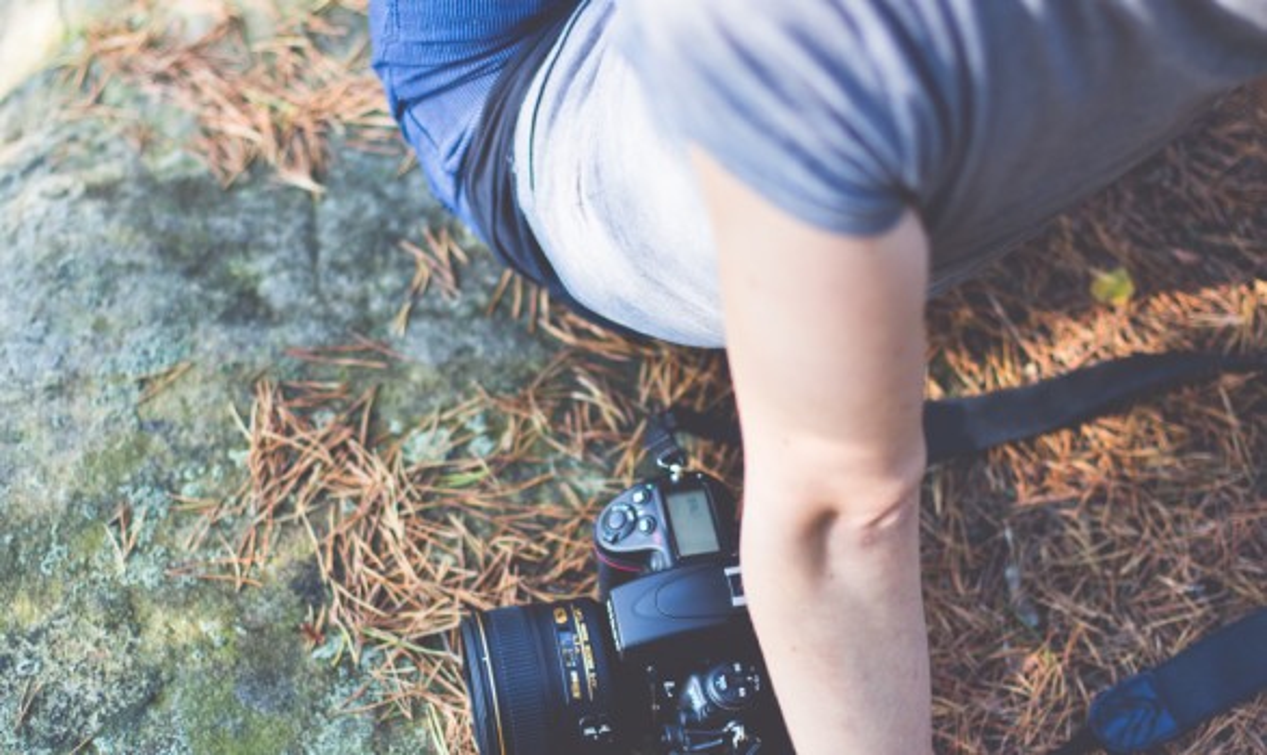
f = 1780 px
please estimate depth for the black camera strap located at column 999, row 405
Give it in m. Somewhere near 1.049 metres.
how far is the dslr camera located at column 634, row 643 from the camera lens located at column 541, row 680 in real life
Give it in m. 0.054 metres
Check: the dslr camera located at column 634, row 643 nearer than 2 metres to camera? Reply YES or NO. YES
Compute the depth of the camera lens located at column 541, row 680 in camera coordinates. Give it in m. Approximately 0.903 metres.
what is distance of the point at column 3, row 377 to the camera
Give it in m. 1.039 metres.
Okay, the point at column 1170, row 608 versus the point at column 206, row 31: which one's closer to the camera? That's the point at column 1170, row 608.
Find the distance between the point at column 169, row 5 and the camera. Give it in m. 1.209 metres.
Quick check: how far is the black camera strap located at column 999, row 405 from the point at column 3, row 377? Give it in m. Around 0.584 metres, point to point.
